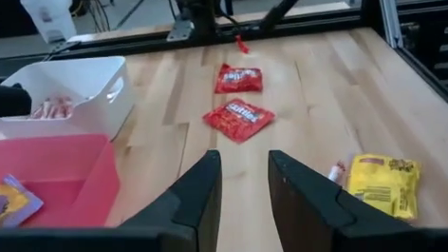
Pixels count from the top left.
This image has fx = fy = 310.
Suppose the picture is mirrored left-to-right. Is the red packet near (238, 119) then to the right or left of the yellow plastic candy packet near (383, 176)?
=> Right
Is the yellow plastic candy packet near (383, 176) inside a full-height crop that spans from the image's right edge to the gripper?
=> Yes
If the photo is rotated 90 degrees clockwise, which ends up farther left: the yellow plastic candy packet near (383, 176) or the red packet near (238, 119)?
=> The yellow plastic candy packet
